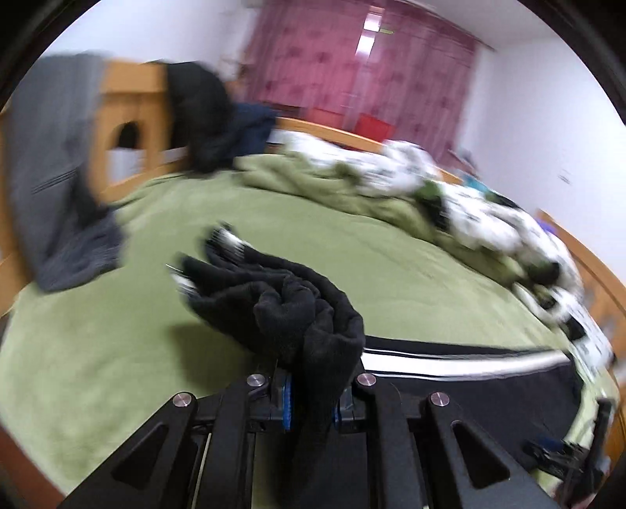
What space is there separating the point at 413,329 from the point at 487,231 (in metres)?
0.52

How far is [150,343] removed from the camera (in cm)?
25.0

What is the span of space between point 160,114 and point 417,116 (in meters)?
2.34

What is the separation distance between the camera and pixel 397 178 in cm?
72.5

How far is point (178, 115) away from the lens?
547 mm

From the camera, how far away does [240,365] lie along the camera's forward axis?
0.27m

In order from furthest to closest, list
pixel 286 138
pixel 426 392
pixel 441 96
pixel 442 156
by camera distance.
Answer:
pixel 442 156
pixel 441 96
pixel 286 138
pixel 426 392

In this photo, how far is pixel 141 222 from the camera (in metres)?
0.46

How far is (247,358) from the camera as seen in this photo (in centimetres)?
27.9

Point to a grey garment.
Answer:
(58, 172)

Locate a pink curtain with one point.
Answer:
[352,62]

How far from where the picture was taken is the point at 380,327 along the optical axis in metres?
0.38

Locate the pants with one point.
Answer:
(289, 309)

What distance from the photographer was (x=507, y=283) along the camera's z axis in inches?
27.31

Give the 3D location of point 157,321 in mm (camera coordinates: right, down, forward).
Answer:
(-208, 68, 280)

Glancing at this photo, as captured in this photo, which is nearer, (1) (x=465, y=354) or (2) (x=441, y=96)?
(1) (x=465, y=354)

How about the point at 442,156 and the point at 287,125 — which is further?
the point at 442,156

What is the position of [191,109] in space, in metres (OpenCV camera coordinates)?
(-0.358, -0.499, 0.550)

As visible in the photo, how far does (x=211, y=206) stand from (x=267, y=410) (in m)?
0.62

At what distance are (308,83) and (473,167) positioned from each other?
69.86 inches
